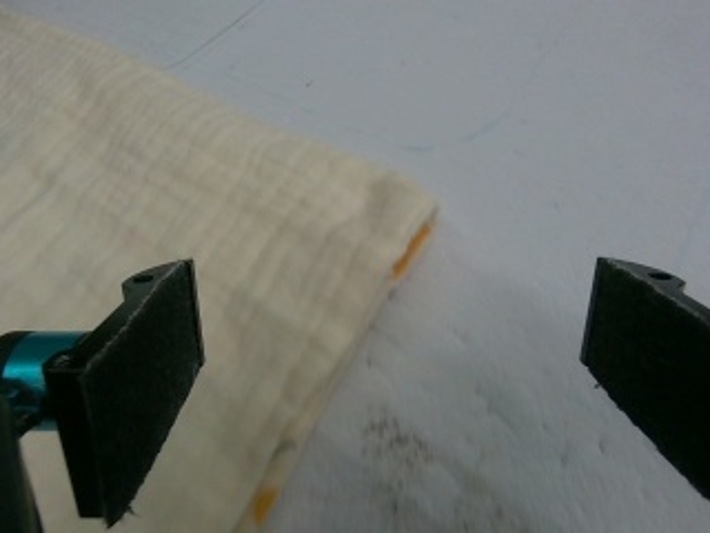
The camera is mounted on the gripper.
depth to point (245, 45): 216 mm
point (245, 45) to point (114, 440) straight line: 195 mm
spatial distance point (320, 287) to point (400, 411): 41 mm
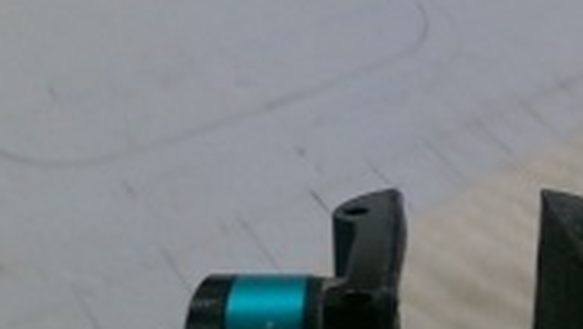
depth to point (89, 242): 163 mm
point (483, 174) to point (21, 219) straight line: 114 mm
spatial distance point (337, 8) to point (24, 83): 97 mm
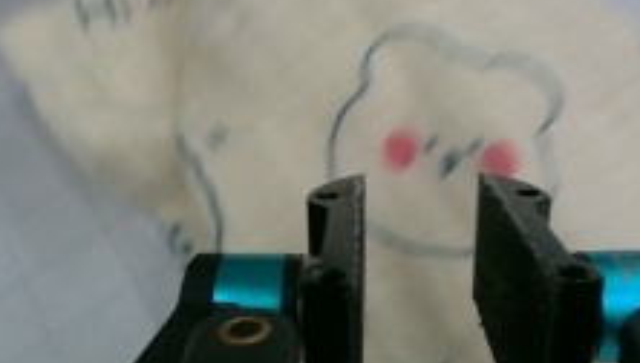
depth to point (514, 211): 86 mm
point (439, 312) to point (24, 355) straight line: 95 mm
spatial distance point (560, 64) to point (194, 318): 128 mm
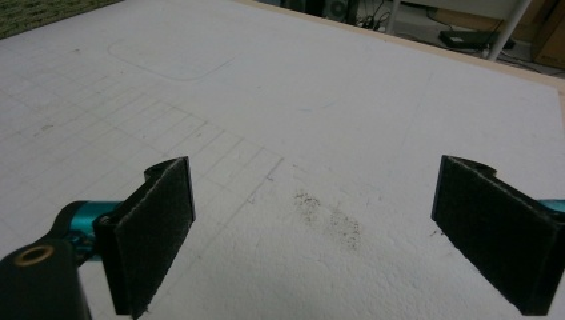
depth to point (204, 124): 250 mm
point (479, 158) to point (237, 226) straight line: 199 mm
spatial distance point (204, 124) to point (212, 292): 143 mm
